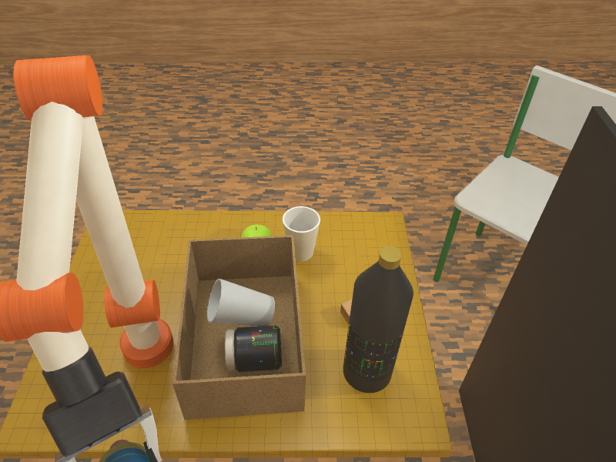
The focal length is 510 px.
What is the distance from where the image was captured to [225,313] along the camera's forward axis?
34.06 inches

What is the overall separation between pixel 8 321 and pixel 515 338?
123.5 centimetres

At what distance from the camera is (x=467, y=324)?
2.079m

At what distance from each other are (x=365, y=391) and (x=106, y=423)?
43.8 cm

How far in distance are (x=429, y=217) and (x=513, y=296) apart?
114.1 centimetres

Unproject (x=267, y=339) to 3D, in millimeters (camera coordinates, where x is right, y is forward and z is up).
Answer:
(-69, 874, -184)

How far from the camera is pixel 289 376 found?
30.75 inches

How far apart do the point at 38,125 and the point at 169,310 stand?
517 millimetres

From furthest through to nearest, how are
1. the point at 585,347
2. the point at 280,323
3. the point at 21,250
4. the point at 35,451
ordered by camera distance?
the point at 585,347 → the point at 280,323 → the point at 35,451 → the point at 21,250

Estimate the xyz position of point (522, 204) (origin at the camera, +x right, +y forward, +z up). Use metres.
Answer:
(0.798, 1.910, 0.099)

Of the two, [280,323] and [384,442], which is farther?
[280,323]

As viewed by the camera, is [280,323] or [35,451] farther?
[280,323]

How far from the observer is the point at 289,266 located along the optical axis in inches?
41.31

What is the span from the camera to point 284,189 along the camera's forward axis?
2646mm

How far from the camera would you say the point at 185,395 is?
795 millimetres

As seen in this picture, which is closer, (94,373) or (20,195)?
(94,373)

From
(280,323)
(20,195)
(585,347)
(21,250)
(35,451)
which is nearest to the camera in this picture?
(21,250)

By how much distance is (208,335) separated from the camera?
0.965 meters

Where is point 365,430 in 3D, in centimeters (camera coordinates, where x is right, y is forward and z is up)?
(9.5, 84.6, -32.8)

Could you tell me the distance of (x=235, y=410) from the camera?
0.844 metres

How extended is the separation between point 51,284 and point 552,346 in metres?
1.075

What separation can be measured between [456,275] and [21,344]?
179.5 centimetres

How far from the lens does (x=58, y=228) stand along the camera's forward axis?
22.68 inches
